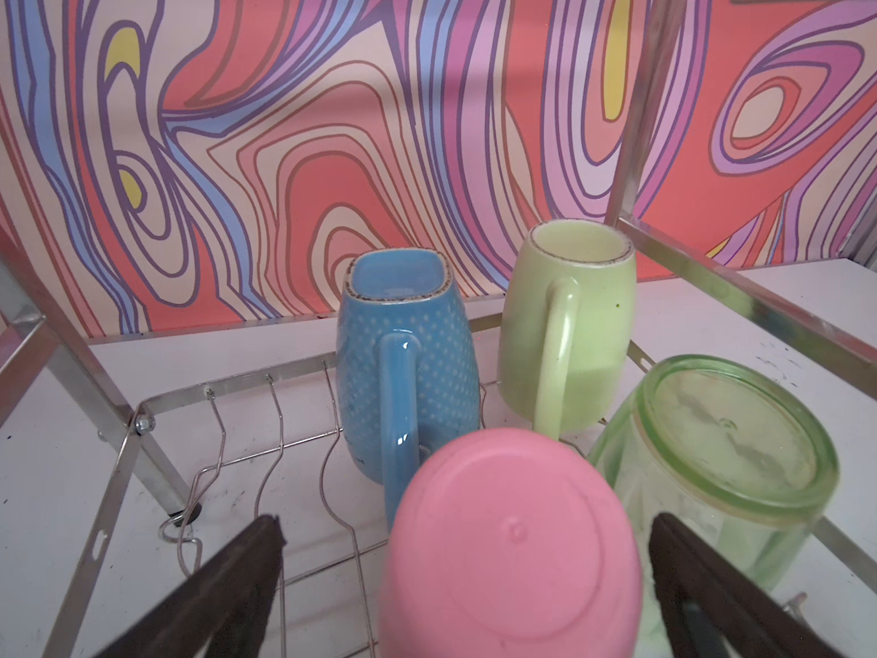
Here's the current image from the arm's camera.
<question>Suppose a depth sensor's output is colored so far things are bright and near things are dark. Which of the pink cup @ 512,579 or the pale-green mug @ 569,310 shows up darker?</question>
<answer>The pink cup.</answer>
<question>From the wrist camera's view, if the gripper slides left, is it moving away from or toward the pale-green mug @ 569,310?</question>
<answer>Away from.</answer>
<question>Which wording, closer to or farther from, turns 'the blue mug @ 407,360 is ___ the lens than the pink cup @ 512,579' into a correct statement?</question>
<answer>Farther from.</answer>
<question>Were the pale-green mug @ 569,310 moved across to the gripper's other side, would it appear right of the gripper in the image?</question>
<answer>No.</answer>
